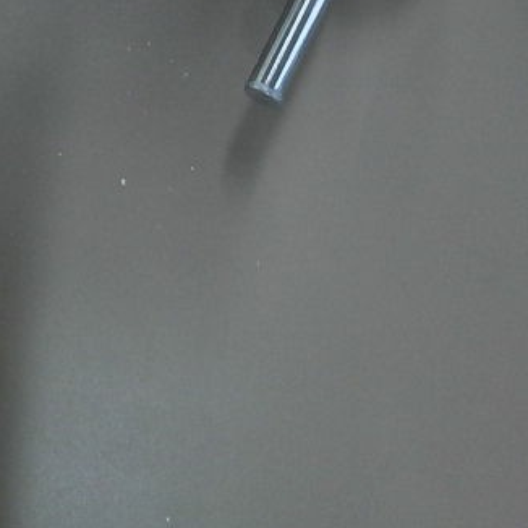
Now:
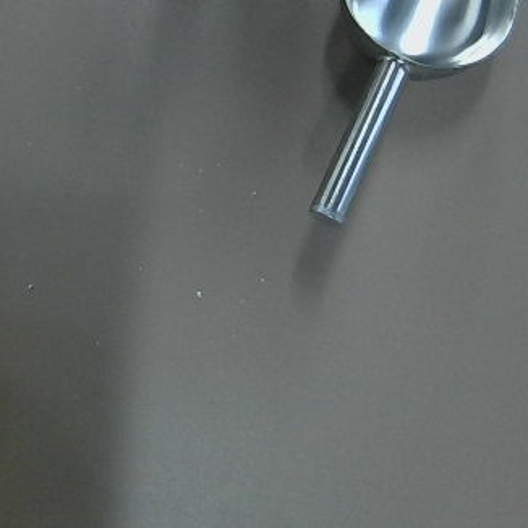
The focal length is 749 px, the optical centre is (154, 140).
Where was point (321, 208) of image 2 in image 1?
[258, 84]
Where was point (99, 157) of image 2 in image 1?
[16, 31]
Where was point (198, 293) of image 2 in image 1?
[122, 181]
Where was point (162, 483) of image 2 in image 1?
[79, 378]
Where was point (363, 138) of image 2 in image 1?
[306, 10]
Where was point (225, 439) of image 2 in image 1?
[147, 333]
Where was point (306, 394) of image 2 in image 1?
[234, 286]
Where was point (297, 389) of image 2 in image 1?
[224, 281]
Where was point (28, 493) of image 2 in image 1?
out of view
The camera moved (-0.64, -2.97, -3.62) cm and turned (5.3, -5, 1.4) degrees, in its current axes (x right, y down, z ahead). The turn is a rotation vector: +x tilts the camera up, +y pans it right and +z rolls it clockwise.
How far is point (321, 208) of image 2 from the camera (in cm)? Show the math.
Match in image 1: (258, 84)
Lens distortion: small
With the camera's turn undone = (258, 84) rotated by (-5.3, 5, -1.4) degrees = (325, 150)
Disparity in y = 150 - 208 = -58 px
Pixels from centre = 150 - 140 = 10 px
Depth = (focal length · move down - pixels from centre · move ahead) / disparity = (749 · (-2.97) - 10 · (-3.62)) / (-58) = (-2224.53 - (-36.2)) / (-58) = -2188.33 / (-58) = 37.7 cm
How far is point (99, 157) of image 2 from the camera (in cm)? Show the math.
Match in image 1: (16, 31)
Lens distortion: small
With the camera's turn undone = (16, 31) rotated by (-5.3, 5, -1.4) degrees = (82, 104)
Disparity in y = 104 - 157 = -53 px
Pixels from centre = 104 - 140 = -36 px
Depth = (focal length · move down - pixels from centre · move ahead) / disparity = (749 · (-2.97) - (-36) · (-3.62)) / (-53) = (-2224.53 - 130.32) / (-53) = -2354.85 / (-53) = 44.4 cm
